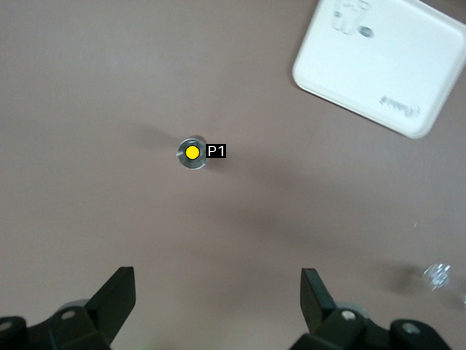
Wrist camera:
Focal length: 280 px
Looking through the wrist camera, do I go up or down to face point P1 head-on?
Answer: up
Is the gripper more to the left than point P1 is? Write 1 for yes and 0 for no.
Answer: 0
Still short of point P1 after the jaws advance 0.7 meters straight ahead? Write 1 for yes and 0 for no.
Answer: 0
